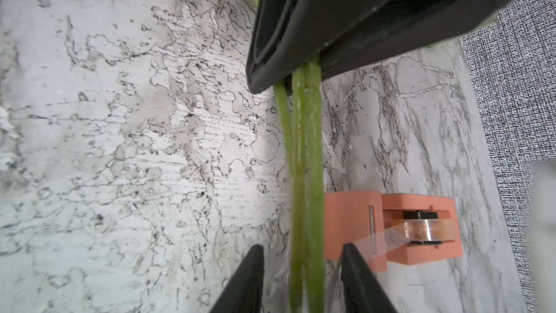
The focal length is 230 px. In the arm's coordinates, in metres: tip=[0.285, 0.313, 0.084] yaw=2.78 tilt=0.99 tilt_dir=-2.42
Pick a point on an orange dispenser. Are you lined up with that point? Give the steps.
Orange dispenser: pixel (361, 213)
Where the gripper would land if lowered straight down: (239, 245)
Error right in the picture ≈ 0.063 m
Error up in the picture ≈ 0.020 m
Picture right, in the arm's axes = (cos(yaw), sin(yaw)) = (cos(2.78), sin(2.78)) = (-0.935, 0.354)
Picture up, in the arm's axes = (-sin(yaw), cos(yaw)) = (-0.354, -0.935)
Move = error right · picture right + error up · picture up = 0.063 · (-0.935, 0.354) + 0.020 · (-0.354, -0.935) = (-0.066, 0.004) m
Goal = tip + move = (0.285, 0.313) + (-0.066, 0.004) = (0.219, 0.317) m
Distance to move = √((-0.066)² + 0.004²) = 0.066 m
Lined up (within 0.02 m)? 0.066 ≥ 0.02, so no
